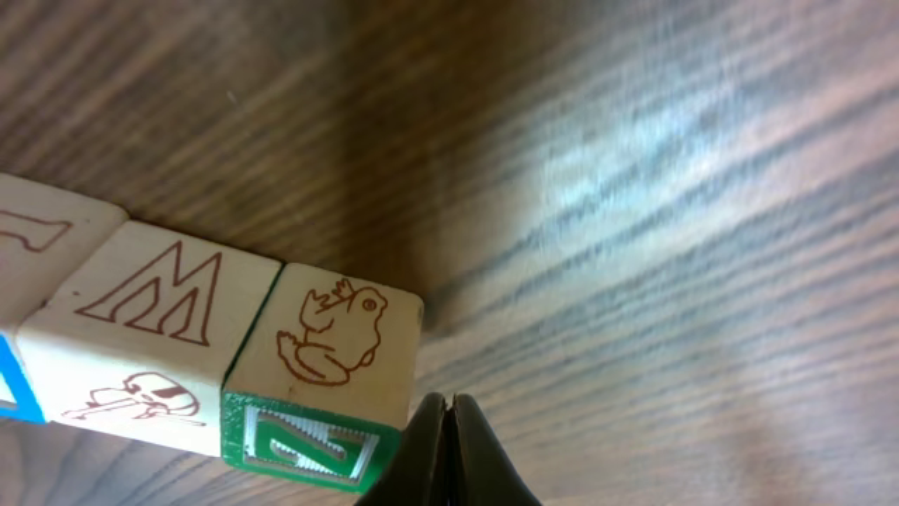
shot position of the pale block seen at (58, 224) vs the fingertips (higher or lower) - higher
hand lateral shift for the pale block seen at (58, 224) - left 7.2 cm
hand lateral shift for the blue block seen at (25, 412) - left 7.8 cm
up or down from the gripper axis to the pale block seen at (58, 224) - up
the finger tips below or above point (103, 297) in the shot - below
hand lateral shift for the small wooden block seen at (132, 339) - left 5.2 cm
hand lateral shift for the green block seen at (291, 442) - left 2.8 cm
